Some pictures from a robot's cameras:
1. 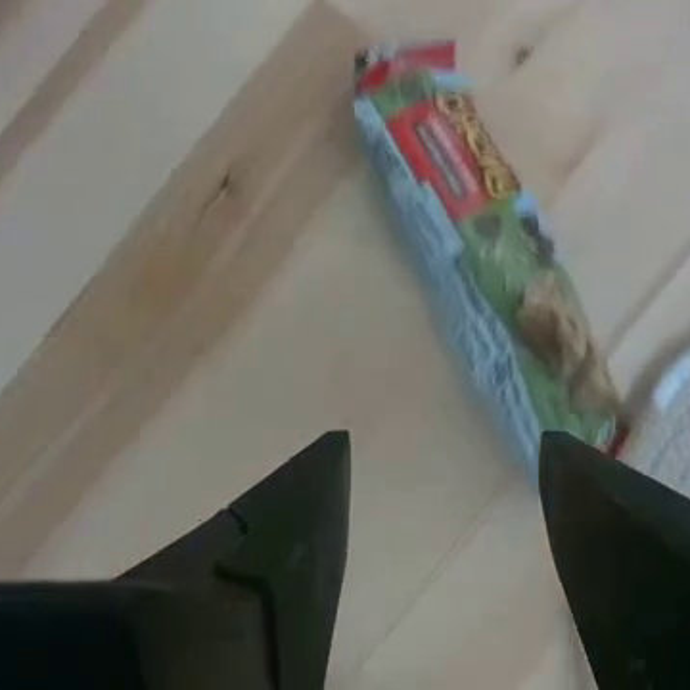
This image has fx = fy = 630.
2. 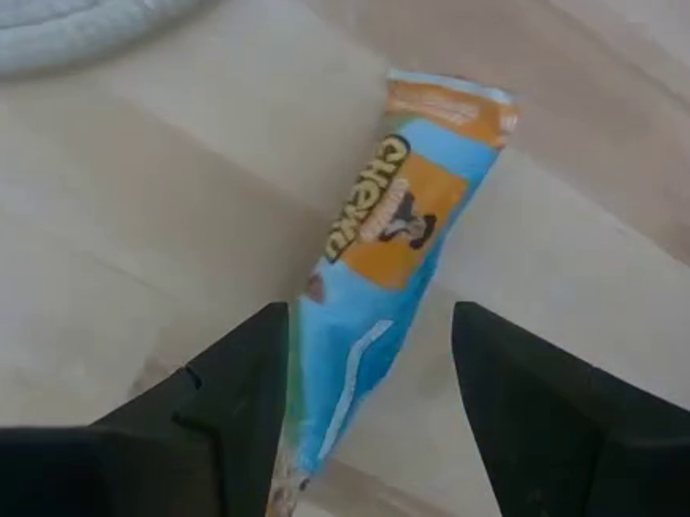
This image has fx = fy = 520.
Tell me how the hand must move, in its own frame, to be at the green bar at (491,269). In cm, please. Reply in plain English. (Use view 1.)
The end effector reaches the green bar at (491,269) with its fingertips after moving 1.7 centimetres right, 1.8 centimetres up and 6.3 centimetres forward.
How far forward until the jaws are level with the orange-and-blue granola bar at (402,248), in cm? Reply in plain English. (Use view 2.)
Along the gripper's pointing direction, the orange-and-blue granola bar at (402,248) lies ahead of the fingertips by 1.6 centimetres.
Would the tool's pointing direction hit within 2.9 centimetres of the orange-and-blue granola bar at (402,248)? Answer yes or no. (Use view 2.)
Yes
